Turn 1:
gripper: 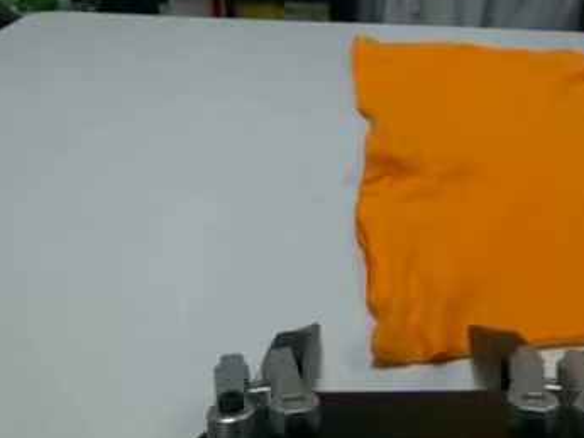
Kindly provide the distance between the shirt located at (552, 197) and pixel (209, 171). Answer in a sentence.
My estimate is 215 mm.
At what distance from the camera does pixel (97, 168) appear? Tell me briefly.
Approximately 368 mm.
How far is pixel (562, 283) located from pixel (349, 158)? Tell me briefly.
Straight line: 167 mm.
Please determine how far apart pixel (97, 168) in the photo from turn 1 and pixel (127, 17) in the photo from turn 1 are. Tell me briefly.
375 mm
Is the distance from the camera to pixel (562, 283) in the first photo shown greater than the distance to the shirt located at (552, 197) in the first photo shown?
No
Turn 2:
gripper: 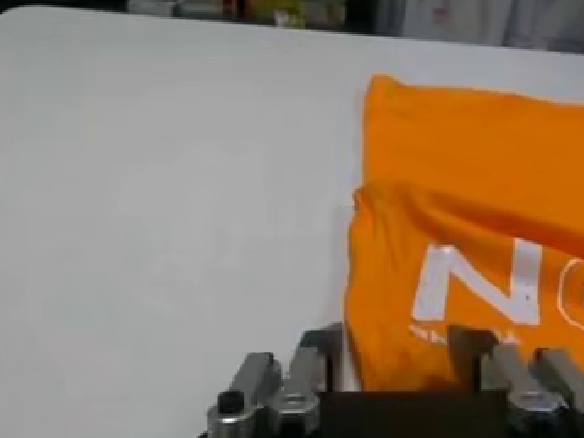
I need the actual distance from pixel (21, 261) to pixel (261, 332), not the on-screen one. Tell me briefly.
Roughly 121 mm.
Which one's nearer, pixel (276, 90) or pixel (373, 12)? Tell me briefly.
pixel (276, 90)
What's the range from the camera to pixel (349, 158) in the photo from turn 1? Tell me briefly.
Roughly 376 mm.
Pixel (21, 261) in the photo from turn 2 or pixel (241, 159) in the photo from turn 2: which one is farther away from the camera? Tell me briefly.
Pixel (241, 159) in the photo from turn 2, I'd say.
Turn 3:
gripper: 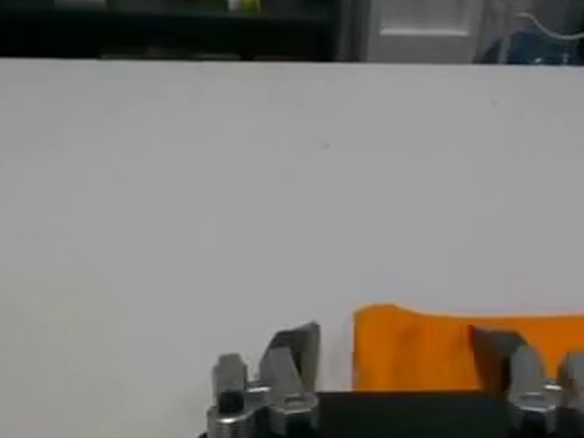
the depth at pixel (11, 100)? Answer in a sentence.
It's roughly 386 mm from the lens.
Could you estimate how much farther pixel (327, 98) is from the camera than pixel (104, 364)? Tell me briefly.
166 mm more distance.
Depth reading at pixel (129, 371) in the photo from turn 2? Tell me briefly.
About 225 mm from the camera.
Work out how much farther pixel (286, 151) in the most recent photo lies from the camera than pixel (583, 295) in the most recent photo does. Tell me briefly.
Something like 95 mm.
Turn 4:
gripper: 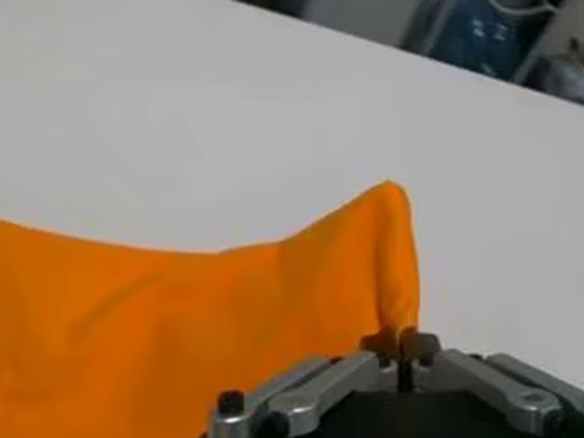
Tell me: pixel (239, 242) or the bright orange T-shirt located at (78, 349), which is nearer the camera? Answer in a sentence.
The bright orange T-shirt located at (78, 349) is closer to the camera.
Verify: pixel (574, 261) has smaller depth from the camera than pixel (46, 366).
No
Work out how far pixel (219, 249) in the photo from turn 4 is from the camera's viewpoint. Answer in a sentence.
The camera is 376 mm from pixel (219, 249) in the photo from turn 4.
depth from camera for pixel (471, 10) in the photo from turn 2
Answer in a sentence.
The camera is 1486 mm from pixel (471, 10) in the photo from turn 2.
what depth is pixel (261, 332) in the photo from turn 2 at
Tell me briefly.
241 mm from the camera.
